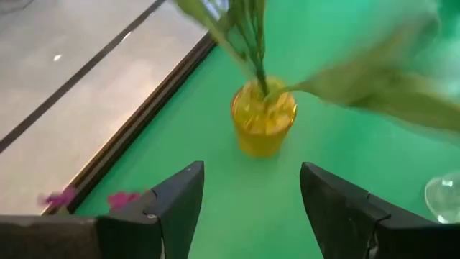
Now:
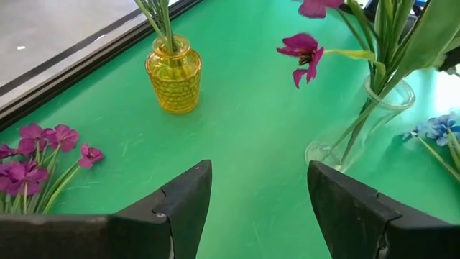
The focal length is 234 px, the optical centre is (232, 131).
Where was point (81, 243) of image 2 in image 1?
on the gripper
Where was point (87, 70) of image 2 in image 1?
[155, 112]
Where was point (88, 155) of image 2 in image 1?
hidden
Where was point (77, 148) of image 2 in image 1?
hidden
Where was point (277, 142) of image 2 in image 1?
[386, 183]
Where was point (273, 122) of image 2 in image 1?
[376, 156]
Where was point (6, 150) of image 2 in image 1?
hidden
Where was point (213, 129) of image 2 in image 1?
hidden
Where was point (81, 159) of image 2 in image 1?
hidden
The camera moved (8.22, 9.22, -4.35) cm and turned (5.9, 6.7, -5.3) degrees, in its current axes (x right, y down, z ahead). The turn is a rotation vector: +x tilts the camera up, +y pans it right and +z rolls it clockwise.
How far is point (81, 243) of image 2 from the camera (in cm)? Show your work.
Match in image 1: it moves with the camera, so can't triangulate
Estimated depth ≈ 3.6 cm
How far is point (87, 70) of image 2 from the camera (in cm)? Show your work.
Match in image 1: (155, 112)
Lens distortion: small
Without the rotation = (155, 112) rotated by (-5.9, -6.7, 5.3) degrees = (125, 127)
Disparity in y = 127 - 70 = 57 px
Pixels from centre = 127 - 131 = -4 px
Depth = (focal length × move down - pixels from centre × move ahead) / disparity = (234 × 9.22 - (-4) × (-4.35)) / 57 = (2157.48 - 17.4) / 57 = 2140.08 / 57 = 37.5 cm
